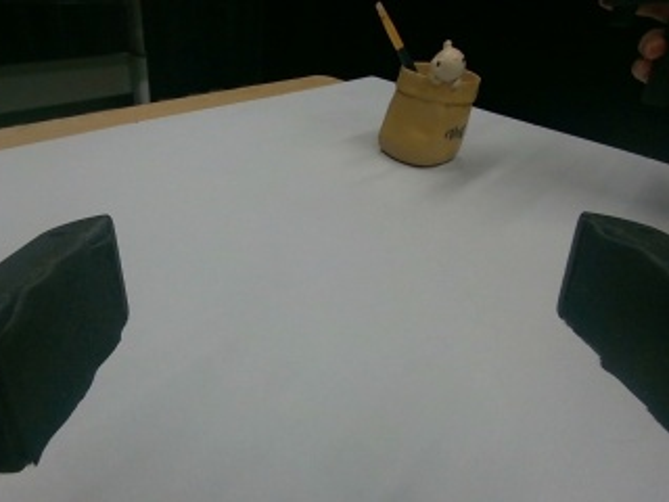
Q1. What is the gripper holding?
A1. The gripper isn't holding anything; its jaws are open and empty.

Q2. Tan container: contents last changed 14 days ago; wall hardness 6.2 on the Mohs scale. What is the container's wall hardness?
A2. 6.2 on the Mohs scale

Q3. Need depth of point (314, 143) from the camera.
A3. approximately 46 centimetres

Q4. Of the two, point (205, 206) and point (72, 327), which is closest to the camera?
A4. point (72, 327)

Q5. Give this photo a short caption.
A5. Open gripper facing a tan holder on a white table

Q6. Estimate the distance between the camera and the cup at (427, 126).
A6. approximately 41 centimetres

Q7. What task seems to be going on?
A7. Possibly approaching the tan holder to grasp it

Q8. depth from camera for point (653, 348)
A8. approximately 7 centimetres

